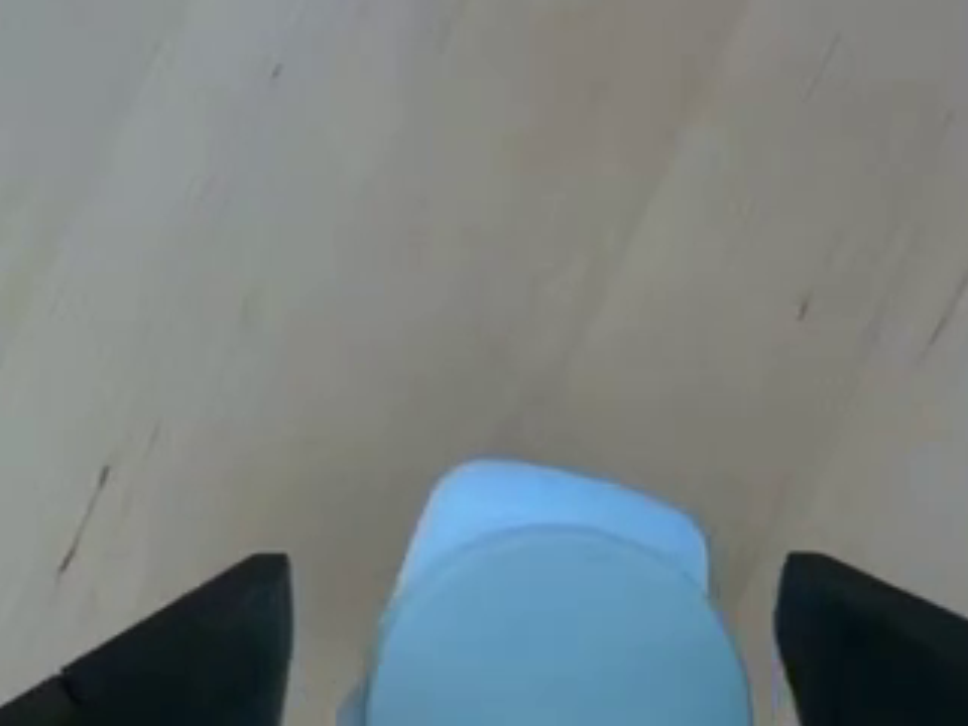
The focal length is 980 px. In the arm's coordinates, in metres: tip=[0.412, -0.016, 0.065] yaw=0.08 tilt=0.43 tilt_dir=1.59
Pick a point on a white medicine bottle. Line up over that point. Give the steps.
White medicine bottle: at (558, 718)
Spot straight below the gripper: (531, 610)
Offset right in the image: about 0.001 m
Offset up in the image: about -0.009 m
Image right, in the arm's axes = (cos(yaw), sin(yaw)) = (cos(0.08), sin(0.08)) = (0.997, 0.080)
Image up, in the arm's axes = (-sin(yaw), cos(yaw)) = (-0.080, 0.997)
Move = offset right * image right + offset up * image up = 0.001 * (0.997, 0.080) + (-0.009) * (-0.080, 0.997) = (0.002, -0.009) m
Goal = tip + move = (0.412, -0.016) + (0.002, -0.009) = (0.414, -0.025) m
Distance to move = sqrt(0.002^2 + (-0.009)^2) = 0.009 m
Lined up before the move (within 0.02 m)? 0.009 < 0.02, so yes
